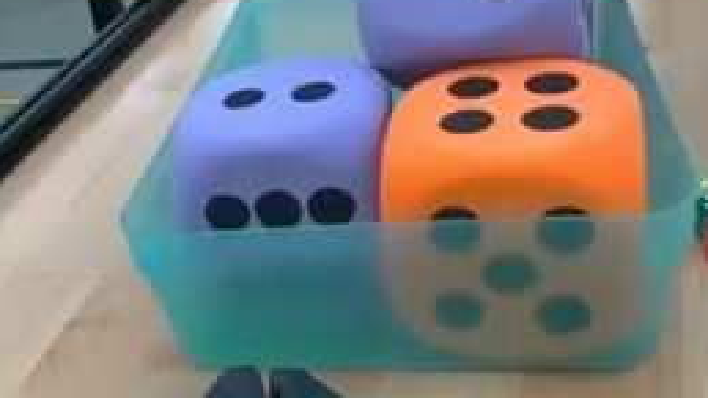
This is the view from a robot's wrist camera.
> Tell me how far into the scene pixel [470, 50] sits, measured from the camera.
about 13.2 in
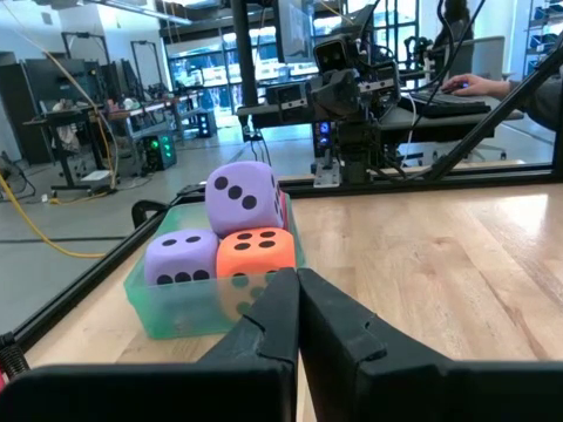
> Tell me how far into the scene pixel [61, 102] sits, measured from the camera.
about 156.3 in
